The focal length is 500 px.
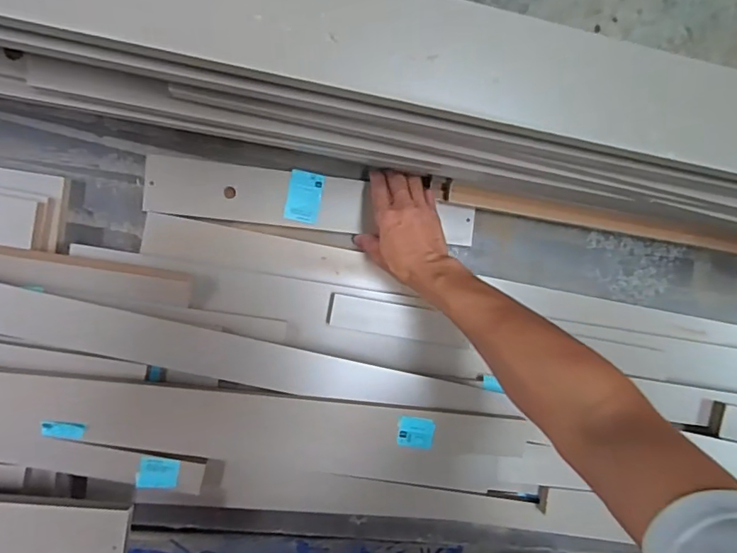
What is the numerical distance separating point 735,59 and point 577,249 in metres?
1.170

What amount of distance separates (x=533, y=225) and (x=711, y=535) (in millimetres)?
464

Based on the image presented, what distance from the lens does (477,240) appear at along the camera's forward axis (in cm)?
67.4

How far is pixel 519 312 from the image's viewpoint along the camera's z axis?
0.441m

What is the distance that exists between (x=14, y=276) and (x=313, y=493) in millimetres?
415

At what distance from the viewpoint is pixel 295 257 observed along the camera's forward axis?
2.006 feet

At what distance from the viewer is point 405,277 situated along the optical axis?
1.806 feet

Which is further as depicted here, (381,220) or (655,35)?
(655,35)

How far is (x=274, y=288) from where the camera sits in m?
0.602

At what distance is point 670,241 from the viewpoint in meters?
0.698

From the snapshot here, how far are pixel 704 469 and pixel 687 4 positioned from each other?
4.991 ft

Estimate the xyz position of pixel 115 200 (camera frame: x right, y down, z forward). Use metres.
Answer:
(-0.301, -0.091, 0.601)

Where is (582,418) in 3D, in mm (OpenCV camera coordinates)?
(157, 104, 364)

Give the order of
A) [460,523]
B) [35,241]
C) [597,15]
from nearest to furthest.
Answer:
[35,241]
[460,523]
[597,15]

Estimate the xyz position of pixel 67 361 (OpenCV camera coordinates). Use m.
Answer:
(-0.314, 0.089, 0.529)

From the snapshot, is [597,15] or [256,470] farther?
[597,15]

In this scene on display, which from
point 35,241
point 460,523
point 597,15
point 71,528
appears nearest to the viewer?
point 71,528

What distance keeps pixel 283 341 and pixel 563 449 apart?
1.066 feet

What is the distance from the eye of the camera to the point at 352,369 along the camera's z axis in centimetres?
57.8

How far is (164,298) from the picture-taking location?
21.91 inches

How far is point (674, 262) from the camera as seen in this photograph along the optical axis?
704mm

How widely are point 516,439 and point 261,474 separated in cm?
30.3

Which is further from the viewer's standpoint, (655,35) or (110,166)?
(655,35)
